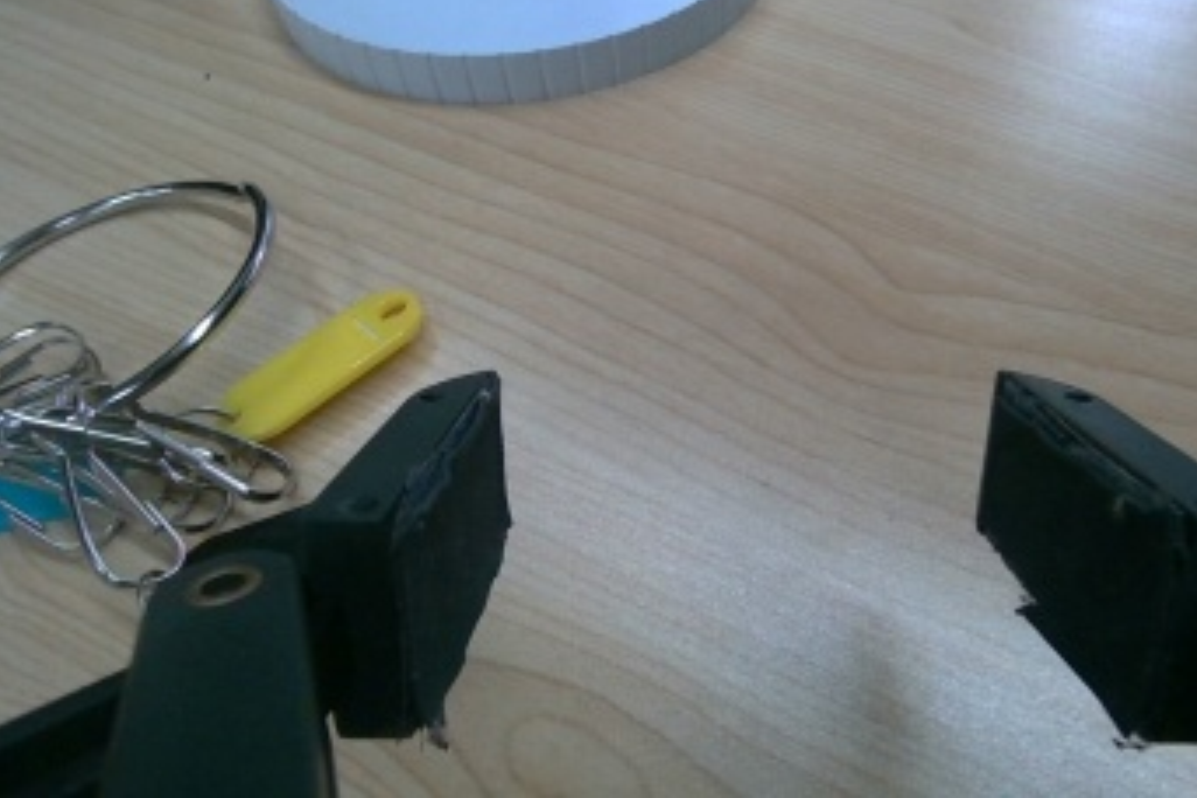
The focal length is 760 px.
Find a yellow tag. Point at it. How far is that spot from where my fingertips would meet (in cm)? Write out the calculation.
Where the fingertips would meet: at (738, 421), depth: about 11.2 cm
Yellow tag: at (348, 348), depth: about 16.3 cm
Ahead = object depth - fingertip depth = 16.3 - 11.2 = 5.1 cm
Right of the fingertips: about -7.9 cm
Down from the fingertips: about -1.3 cm
Total distance = sqrt(ahead^2 + right^2 + down^2) = sqrt(5.1^2 + (-7.9)^2 + (-1.3)^2) = 9.5 cm
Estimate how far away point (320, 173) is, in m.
0.20
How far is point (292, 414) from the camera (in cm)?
15.4
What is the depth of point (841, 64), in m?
0.22
